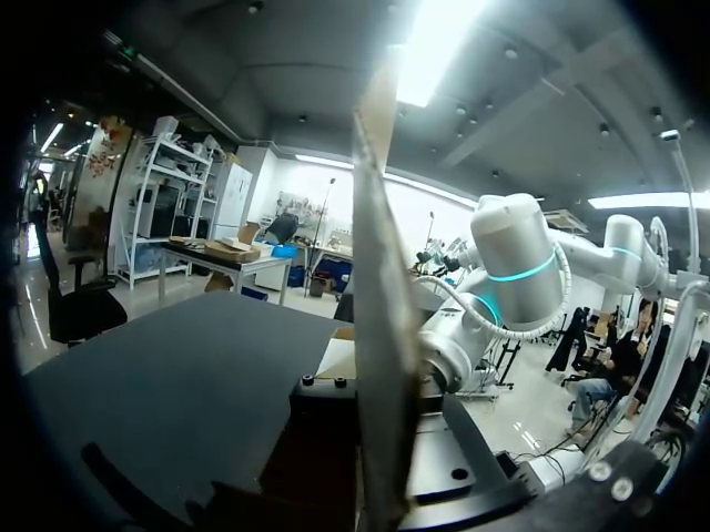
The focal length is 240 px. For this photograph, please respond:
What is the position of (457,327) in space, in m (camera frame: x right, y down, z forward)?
(0.121, 0.070, 0.284)

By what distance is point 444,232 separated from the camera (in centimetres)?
494.7

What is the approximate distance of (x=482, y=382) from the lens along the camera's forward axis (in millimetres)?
1511

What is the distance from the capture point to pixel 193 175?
92.26 inches

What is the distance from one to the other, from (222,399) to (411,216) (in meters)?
4.958

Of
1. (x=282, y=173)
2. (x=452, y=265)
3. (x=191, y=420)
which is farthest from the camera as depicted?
(x=282, y=173)

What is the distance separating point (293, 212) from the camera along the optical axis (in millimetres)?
4608

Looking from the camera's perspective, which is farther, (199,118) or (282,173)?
(282,173)

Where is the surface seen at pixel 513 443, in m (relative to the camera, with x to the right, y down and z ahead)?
(1.003, 1.152, 1.023)

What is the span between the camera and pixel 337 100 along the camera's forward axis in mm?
2988

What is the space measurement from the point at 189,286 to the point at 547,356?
18.270ft

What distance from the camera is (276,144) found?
4037 millimetres

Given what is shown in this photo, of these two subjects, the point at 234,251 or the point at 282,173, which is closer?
the point at 234,251

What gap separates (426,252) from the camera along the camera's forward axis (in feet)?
7.048

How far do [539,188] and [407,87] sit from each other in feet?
13.358

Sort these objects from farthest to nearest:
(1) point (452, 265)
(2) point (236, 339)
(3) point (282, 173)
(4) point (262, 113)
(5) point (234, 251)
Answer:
(3) point (282, 173)
(4) point (262, 113)
(1) point (452, 265)
(5) point (234, 251)
(2) point (236, 339)

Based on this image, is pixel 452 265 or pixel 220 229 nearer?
pixel 452 265

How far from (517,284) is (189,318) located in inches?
24.94

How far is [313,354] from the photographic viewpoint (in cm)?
47.1

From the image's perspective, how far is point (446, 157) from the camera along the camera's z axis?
3.623 m

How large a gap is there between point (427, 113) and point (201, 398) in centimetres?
388.5

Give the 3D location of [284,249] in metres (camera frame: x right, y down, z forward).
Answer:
(-0.692, -0.210, 1.916)

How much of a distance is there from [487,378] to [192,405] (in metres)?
1.870
